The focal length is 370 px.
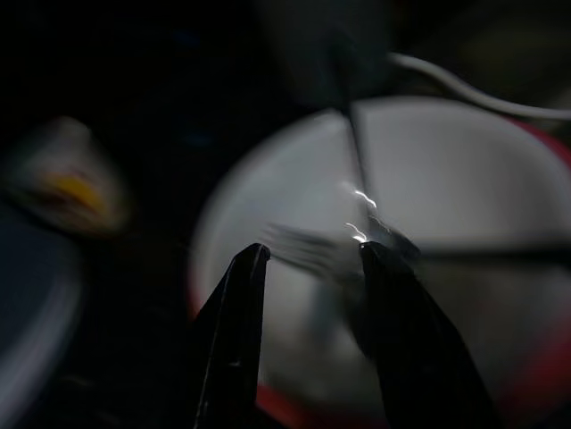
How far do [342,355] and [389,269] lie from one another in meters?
0.082

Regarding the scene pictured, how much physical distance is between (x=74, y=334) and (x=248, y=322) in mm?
243

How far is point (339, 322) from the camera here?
0.558 ft

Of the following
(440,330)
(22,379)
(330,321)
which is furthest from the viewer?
(22,379)

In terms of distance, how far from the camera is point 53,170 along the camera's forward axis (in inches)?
11.40

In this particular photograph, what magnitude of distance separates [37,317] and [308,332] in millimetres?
210

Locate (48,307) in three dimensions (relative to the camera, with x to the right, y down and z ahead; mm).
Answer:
(-177, 71, 268)

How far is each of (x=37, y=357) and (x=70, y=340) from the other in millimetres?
22

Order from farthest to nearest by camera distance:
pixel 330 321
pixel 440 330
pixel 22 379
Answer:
pixel 22 379
pixel 330 321
pixel 440 330

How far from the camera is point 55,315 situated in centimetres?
26.9

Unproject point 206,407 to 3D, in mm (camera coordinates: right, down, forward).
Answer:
(-14, 33, 62)

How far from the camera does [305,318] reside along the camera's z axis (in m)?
0.173

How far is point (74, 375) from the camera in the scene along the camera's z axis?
235 millimetres

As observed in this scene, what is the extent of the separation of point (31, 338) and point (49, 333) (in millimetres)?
11

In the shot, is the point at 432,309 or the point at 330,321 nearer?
the point at 432,309

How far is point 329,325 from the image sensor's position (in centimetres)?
17.0

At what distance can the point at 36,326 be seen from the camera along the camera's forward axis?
0.840ft

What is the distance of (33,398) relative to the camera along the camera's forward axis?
23.5cm

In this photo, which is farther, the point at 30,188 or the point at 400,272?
the point at 30,188

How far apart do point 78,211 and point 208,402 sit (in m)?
0.296

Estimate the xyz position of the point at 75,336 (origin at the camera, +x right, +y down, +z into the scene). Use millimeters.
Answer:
(-151, 89, 258)

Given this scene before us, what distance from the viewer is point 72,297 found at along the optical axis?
29.1cm
